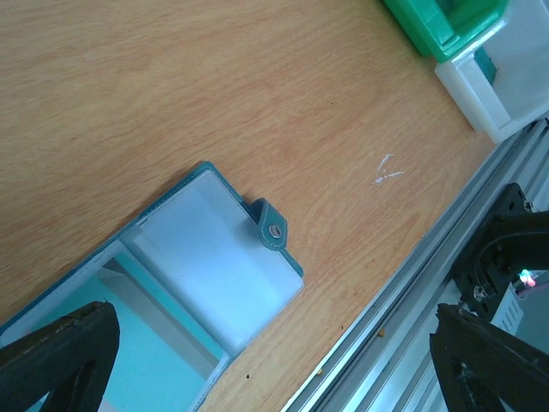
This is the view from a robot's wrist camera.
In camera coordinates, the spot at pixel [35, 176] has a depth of 17 cm.
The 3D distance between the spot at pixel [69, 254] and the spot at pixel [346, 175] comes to 21 cm.
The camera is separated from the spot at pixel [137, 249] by 18 cm.
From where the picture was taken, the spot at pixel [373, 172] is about 31 cm away.
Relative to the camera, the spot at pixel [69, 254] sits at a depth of 17 cm.
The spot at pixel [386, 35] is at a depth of 36 cm.
